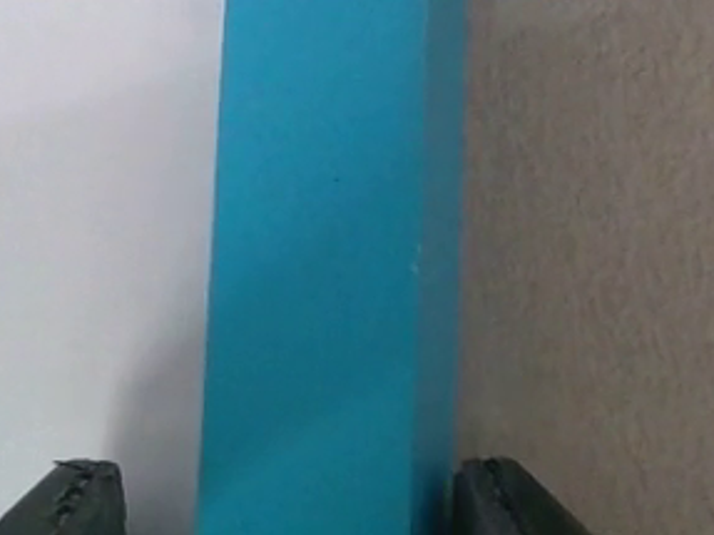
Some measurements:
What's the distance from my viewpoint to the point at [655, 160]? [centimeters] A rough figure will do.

10 centimeters.

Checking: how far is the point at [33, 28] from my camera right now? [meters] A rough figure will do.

0.11 meters.

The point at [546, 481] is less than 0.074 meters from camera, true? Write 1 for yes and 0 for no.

0

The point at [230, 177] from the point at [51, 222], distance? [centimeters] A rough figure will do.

3 centimeters.

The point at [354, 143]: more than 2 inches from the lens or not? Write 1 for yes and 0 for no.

1

